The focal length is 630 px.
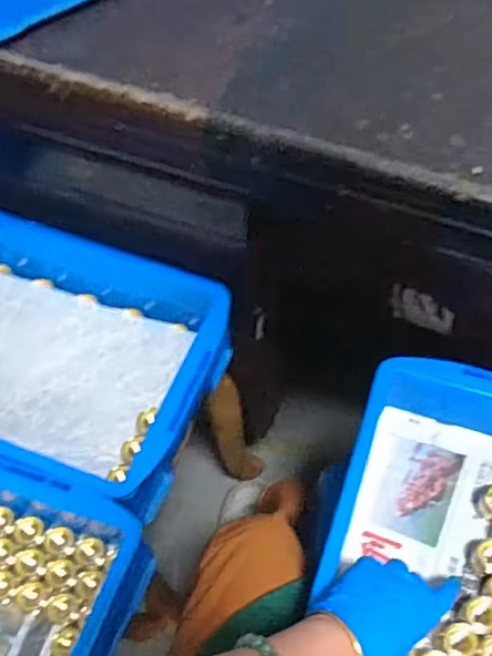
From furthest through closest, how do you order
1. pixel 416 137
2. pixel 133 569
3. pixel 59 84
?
pixel 133 569, pixel 59 84, pixel 416 137

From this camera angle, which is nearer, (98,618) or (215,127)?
(215,127)

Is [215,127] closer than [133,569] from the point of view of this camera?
Yes

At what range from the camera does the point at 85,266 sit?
0.77 m

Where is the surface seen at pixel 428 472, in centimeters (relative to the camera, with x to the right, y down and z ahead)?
(17.8, 14.5, 58.8)

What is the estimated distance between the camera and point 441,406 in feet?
1.89

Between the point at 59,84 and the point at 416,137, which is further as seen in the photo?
the point at 59,84

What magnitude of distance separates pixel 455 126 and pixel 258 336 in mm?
349

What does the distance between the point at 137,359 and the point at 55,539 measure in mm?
207

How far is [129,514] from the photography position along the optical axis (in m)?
0.54

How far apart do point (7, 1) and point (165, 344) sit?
1.053 feet

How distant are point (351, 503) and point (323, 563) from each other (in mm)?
58

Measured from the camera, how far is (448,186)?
1.351ft

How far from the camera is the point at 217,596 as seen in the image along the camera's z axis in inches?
20.55

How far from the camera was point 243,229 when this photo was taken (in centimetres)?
62.0

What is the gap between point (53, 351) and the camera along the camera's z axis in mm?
705

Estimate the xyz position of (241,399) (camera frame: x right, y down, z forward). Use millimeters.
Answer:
(-5, 106, 849)

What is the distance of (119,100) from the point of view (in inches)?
18.61

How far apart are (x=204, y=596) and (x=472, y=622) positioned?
0.23 m

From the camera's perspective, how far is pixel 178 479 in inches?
43.11

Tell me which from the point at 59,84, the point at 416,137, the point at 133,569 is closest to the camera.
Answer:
the point at 416,137

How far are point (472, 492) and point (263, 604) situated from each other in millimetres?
233

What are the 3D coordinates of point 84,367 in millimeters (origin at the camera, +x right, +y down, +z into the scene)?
(-169, 53, 695)
